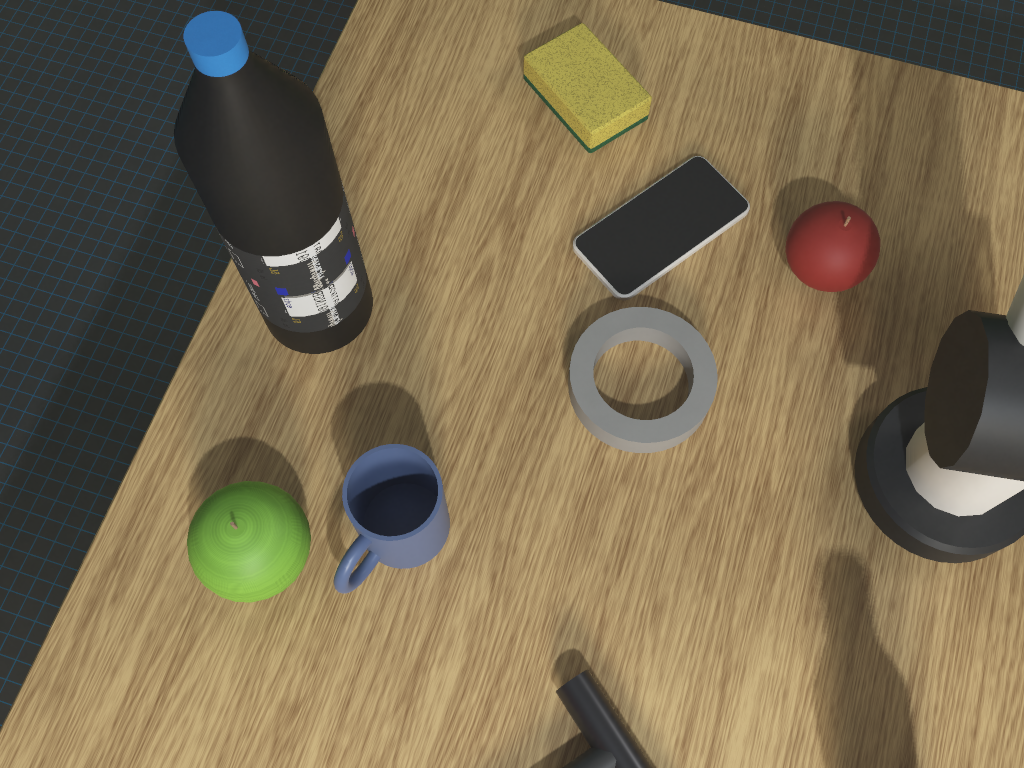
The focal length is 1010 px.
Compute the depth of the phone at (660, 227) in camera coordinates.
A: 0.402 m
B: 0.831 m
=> B
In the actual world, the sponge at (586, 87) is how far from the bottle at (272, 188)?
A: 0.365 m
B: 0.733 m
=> A
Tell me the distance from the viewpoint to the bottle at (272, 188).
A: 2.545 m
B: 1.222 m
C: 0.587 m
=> C
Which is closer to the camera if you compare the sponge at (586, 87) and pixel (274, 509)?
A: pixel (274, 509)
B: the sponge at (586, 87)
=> A
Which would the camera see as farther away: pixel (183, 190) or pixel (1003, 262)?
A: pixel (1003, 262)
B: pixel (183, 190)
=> B
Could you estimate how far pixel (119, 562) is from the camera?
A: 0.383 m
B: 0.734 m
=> B
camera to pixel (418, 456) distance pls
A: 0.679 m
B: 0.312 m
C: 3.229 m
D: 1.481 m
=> A
